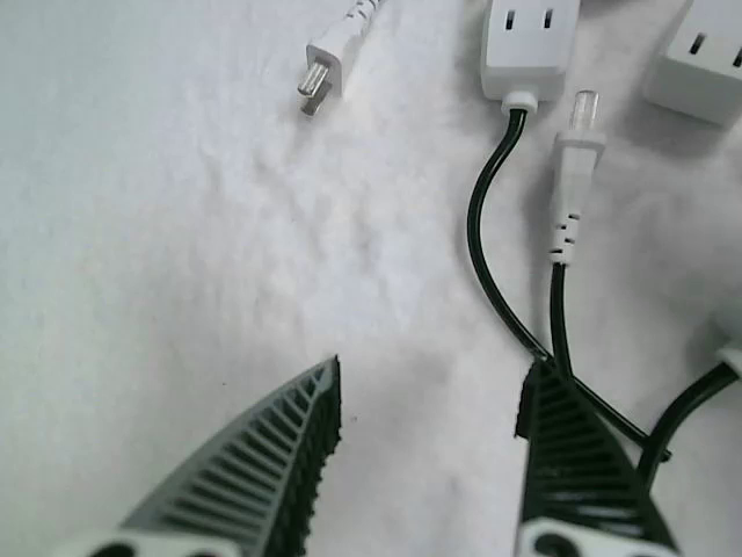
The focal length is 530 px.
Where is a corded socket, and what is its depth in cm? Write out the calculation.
Pixel: (531, 29)
Edge pixels: (481, 51), (572, 51)
Span in the image = 572 - 481 = 91 px
True span ≈ 2.4 cm
Distance = focal length × true span / span in the image = 530 × 2.4 / 91 = 14.0 cm
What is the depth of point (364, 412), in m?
0.151
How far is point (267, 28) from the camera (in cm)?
19.2
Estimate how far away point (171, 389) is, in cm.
16.9
